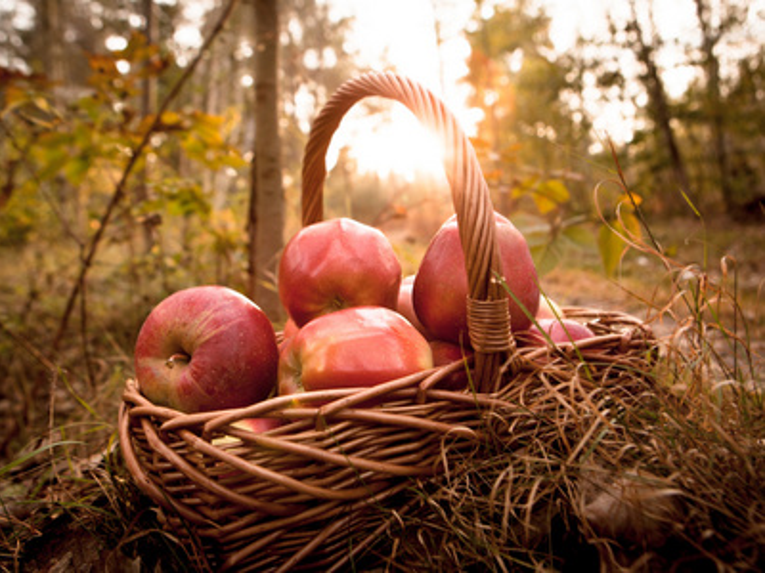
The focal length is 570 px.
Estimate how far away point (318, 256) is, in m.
0.374
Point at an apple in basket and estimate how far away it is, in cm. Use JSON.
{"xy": [352, 352], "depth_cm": 31.2}
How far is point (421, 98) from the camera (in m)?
0.327
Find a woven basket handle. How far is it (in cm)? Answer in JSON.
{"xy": [463, 203], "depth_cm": 29.5}
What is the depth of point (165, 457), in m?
0.273
